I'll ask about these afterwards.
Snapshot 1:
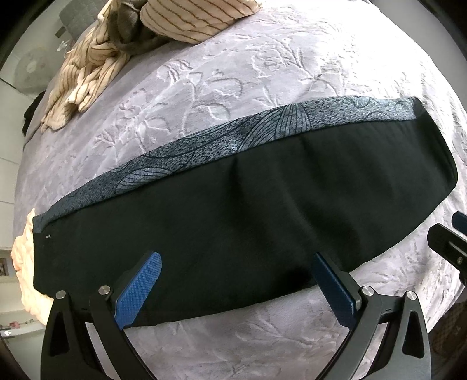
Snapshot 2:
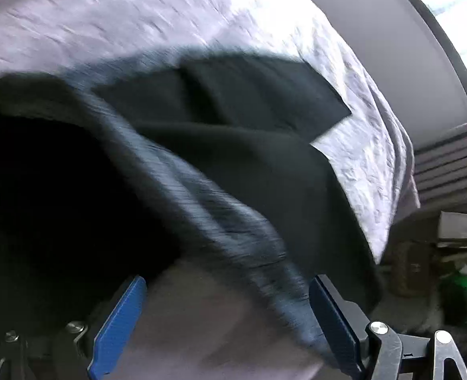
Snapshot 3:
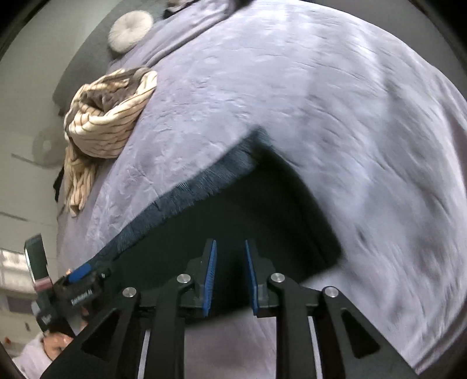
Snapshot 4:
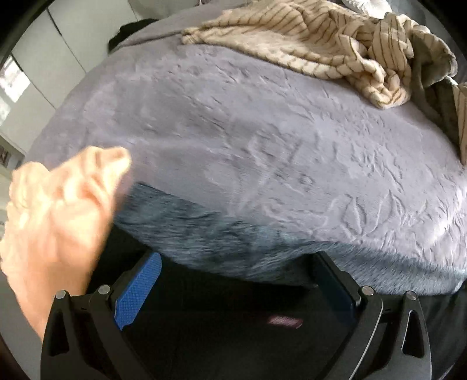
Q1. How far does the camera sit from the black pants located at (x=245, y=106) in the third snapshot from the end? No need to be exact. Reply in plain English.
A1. Maybe 229 mm.

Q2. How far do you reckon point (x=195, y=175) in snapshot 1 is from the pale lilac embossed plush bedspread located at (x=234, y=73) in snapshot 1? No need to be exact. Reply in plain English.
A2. It comes to 128 mm.

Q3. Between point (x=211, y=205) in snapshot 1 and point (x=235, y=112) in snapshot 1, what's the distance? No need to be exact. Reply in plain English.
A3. About 102 mm apart.

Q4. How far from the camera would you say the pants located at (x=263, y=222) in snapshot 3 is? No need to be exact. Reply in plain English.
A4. I'd say 154 mm.

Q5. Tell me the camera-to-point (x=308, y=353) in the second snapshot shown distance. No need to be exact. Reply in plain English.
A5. Somewhere near 199 mm.

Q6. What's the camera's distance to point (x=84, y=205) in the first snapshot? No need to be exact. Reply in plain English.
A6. Roughly 191 mm.

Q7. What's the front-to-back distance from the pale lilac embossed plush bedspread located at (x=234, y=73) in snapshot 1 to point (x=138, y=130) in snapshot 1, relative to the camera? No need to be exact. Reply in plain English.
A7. Roughly 26 mm.

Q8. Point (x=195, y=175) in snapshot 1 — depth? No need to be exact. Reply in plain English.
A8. 177 mm or so.

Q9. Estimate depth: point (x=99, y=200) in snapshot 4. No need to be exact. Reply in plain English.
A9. Close to 141 mm.

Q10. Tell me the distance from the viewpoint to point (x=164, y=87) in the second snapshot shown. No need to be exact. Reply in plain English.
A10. It's about 196 mm away.

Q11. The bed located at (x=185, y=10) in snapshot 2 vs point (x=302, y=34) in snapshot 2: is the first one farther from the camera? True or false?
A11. false

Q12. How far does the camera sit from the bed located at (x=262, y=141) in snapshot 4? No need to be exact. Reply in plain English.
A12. Close to 148 mm.

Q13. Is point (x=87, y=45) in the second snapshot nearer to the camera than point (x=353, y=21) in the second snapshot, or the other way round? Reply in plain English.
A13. The nearer one is point (x=87, y=45) in the second snapshot.

